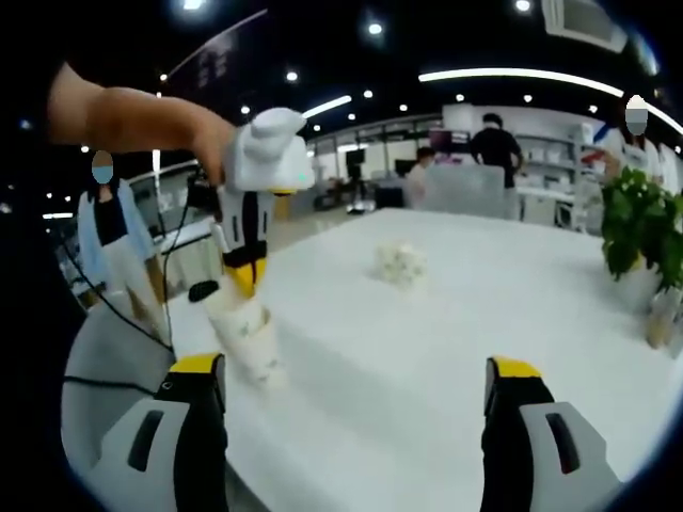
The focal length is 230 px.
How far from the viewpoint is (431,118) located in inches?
179.81

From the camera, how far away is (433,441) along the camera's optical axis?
0.537 feet

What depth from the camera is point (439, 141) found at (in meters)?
2.59

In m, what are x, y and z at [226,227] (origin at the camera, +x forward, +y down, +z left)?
(0.197, -0.032, 0.123)

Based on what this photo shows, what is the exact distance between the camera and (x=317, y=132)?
5.46 metres

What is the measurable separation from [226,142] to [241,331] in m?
0.20

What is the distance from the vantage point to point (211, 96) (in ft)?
8.03

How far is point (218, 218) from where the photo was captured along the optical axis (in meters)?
0.20

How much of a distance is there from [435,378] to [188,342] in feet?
1.42

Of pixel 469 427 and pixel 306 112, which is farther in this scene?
pixel 306 112

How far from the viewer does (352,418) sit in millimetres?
207

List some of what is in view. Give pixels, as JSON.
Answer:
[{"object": "green leafy plant", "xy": [640, 219]}]

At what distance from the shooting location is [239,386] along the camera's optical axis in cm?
25.1

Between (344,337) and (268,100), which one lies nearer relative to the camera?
(344,337)

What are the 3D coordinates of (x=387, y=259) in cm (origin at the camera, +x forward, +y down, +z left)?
(47.4, 0.0, -7.5)

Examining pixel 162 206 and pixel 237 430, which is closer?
pixel 237 430

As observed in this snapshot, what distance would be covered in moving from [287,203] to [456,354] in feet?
18.19

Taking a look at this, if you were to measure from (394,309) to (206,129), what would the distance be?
1.290 ft
